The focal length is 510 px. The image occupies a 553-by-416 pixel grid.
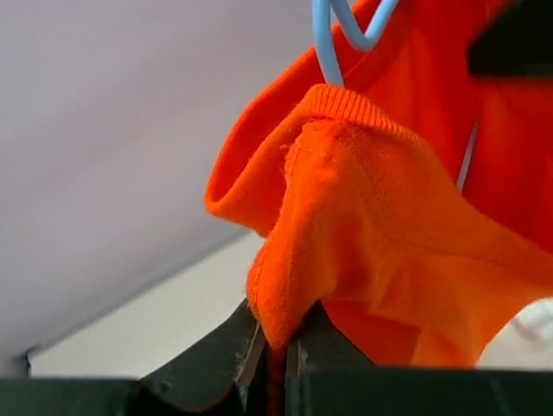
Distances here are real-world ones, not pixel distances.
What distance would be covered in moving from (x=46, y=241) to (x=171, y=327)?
200 millimetres

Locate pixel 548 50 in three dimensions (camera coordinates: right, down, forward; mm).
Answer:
(73, -42, 135)

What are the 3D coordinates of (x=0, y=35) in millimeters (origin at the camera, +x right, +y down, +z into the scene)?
(-266, -166, 511)

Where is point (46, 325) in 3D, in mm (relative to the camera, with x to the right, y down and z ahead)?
(-346, 177, 775)

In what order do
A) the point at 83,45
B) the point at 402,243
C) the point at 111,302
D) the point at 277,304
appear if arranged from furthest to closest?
1. the point at 111,302
2. the point at 83,45
3. the point at 402,243
4. the point at 277,304

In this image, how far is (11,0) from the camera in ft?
1.625

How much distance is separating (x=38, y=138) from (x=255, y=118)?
50.3 centimetres

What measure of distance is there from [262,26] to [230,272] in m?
0.328

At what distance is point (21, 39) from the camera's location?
0.519 meters

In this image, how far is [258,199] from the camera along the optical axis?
0.500 feet

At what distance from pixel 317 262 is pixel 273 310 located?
0.017 m

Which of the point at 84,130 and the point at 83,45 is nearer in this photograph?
the point at 83,45

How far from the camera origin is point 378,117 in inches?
4.55

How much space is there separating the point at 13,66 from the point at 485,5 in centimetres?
50.9

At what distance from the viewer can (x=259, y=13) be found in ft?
1.920

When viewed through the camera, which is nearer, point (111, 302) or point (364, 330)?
point (364, 330)

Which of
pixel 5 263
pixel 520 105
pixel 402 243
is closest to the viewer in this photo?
pixel 402 243

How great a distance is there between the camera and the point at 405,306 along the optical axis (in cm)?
15.1

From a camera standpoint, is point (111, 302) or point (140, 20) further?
point (111, 302)

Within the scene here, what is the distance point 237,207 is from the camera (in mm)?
157

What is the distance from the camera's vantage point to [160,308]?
28.73 inches

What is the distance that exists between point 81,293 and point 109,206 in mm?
166

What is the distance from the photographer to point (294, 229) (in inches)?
4.13
